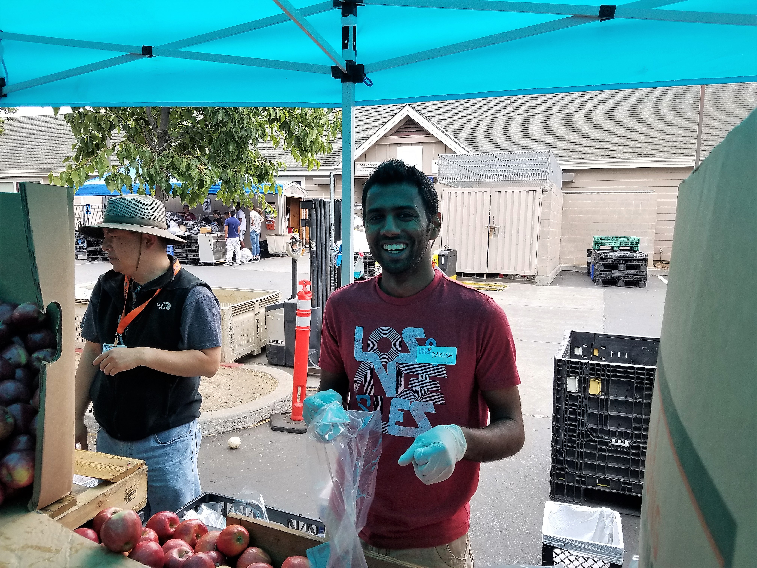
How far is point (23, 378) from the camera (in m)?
1.38
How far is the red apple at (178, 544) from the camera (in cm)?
162.4
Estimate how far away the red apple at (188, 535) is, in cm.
176.6
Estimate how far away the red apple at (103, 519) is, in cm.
164.9
